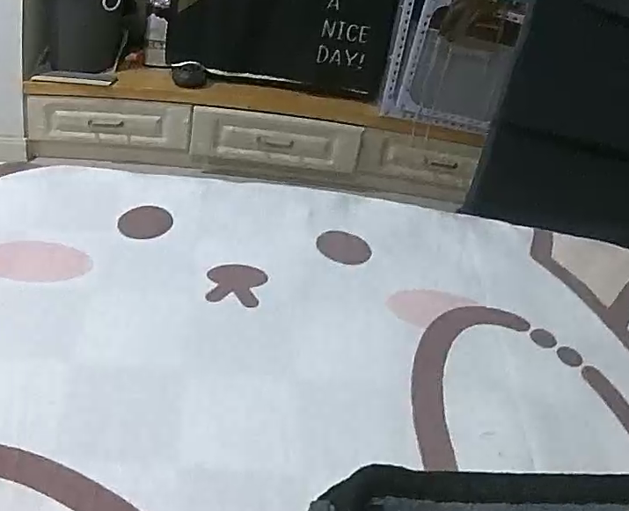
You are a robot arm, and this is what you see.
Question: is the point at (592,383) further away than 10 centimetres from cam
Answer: yes

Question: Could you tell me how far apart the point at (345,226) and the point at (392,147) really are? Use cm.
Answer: 161.0 centimetres

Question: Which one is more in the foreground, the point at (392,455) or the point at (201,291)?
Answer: the point at (392,455)

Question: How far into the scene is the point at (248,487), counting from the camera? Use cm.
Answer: 18.1 centimetres

